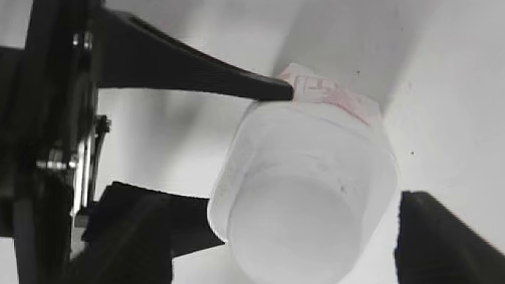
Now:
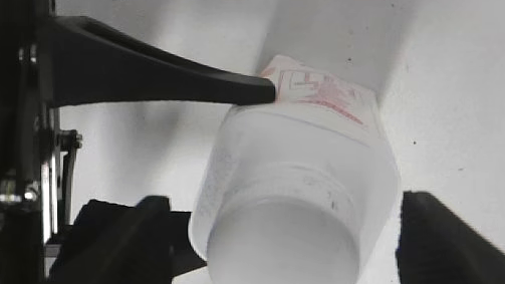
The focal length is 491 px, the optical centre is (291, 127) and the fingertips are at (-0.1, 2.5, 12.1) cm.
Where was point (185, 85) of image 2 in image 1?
[215, 80]
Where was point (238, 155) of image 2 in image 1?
[259, 142]
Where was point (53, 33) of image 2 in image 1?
[105, 22]
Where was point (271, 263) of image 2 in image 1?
[284, 235]
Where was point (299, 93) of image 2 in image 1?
[313, 96]
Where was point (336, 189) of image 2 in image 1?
[345, 176]
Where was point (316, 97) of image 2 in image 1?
[329, 99]
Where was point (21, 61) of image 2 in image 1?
[75, 45]
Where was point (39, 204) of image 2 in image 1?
[73, 178]
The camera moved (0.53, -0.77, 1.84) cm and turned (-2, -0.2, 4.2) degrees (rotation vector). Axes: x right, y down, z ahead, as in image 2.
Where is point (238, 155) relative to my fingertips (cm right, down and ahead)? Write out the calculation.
In image 1: (259, 142)
Lens distortion: small
Corrected for the turn = (259, 142) rotated by (2, 0.2, -4.2) degrees = (261, 127)
Disparity in y = 127 - 155 = -28 px
Pixels from centre = 127 - 127 = 0 px
Depth = (focal length · move down - pixels from centre · move ahead) / disparity = (491 · (-0.77) - 0 · 1.84) / (-28) = (-378.07 - 0) / (-28) = -378.07 / (-28) = 13.5 cm
Right of the camera = (x - centre x) · depth / focal length = (238 - 291) · 13.5 / 491 = -1.5 cm
Down from the camera = (y - centre y) · depth / focal length = (155 - 127) · 13.5 / 491 = 0.8 cm
From the fingertips = (right, down, depth) - fingertips = (-1.5, 0.8, 13.5) - (-0.1, 2.5, 12.1) = (-1.4, -1.7, 1.4) cm
If I closed now, would that point be between the fingertips? no
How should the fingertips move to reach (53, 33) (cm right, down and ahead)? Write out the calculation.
In image 1: (105, 22)
Lens distortion: small
Corrected for the turn = (105, 22) rotated by (2, 0.2, -4.2) degrees = (98, 18)
Disparity in x = 98 - 53 = 45 px
Pixels from centre = 98 - 291 = -193 px
Depth = (focal length · move right - pixels from centre · move ahead) / disparity = (491 · 0.53 - (-193) · 1.84) / 45 = (260.23 - (-355.12)) / 45 = 615.35 / 45 = 13.7 cm
Right of the camera = (x - centre x) · depth / focal length = (53 - 291) · 13.7 / 491 = -6.6 cm
Down from the camera = (y - centre y) · depth / focal length = (33 - 127) · 13.7 / 491 = -2.6 cm
From the fingertips = (right, down, depth) - fingertips = (-6.6, -2.6, 13.7) - (-0.1, 2.5, 12.1) = (-6.5, -5.1, 1.6) cm
If I closed now, would that point be between the fingertips? no
